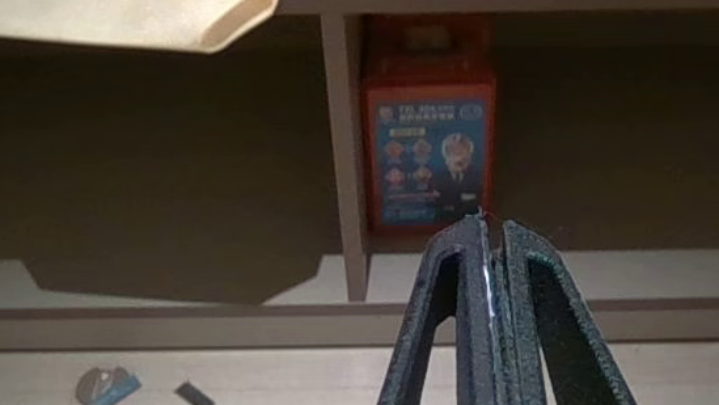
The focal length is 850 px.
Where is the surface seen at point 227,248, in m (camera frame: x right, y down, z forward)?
(-0.145, 0.052, 0.964)

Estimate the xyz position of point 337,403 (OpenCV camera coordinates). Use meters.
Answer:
(-0.022, 0.211, 0.887)

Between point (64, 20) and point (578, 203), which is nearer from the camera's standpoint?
point (64, 20)

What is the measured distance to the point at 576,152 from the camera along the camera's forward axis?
3.468 feet

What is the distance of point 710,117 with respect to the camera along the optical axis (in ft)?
3.587

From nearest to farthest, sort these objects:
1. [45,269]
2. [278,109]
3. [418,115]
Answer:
[418,115] → [45,269] → [278,109]

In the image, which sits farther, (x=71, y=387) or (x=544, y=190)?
(x=544, y=190)

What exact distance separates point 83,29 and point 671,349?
0.672 meters

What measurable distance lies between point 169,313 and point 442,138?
1.122 ft

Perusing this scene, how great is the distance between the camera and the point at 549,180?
102.3cm

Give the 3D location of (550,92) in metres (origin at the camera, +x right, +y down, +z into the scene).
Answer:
(0.260, -0.147, 1.150)

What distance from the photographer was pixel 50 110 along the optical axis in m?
1.167

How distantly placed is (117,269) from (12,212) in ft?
0.564

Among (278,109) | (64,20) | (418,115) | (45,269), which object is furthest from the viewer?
(278,109)

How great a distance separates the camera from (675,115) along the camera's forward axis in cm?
109.8

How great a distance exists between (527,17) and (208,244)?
0.560 m

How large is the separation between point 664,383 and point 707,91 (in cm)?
44.6

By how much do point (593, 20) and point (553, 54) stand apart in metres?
0.072

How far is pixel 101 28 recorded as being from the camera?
64.7cm

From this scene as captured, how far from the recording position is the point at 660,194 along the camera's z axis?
0.992 meters

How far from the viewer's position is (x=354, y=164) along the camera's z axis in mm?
782

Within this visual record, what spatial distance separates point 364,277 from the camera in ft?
2.885

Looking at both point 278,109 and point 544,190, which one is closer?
point 544,190
